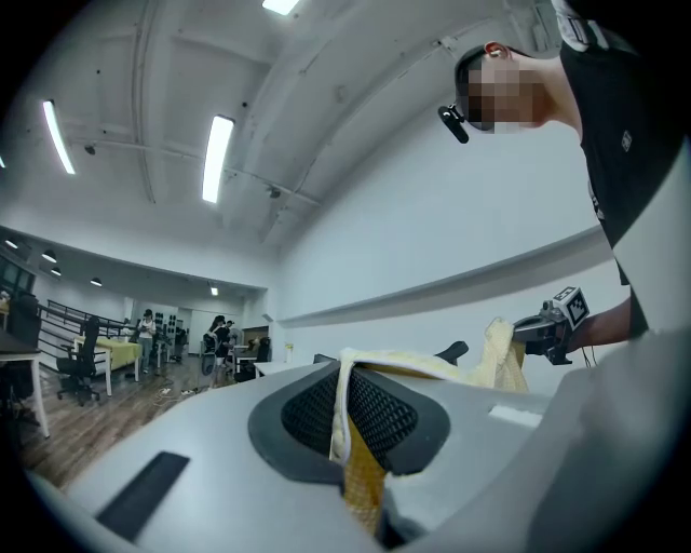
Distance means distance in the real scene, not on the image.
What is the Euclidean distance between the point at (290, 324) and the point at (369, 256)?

6.9 feet

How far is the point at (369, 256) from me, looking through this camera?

4.7 feet

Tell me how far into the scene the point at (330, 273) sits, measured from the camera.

6.0 feet

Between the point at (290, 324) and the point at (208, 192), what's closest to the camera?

the point at (208, 192)

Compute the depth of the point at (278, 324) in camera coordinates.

10.0 feet

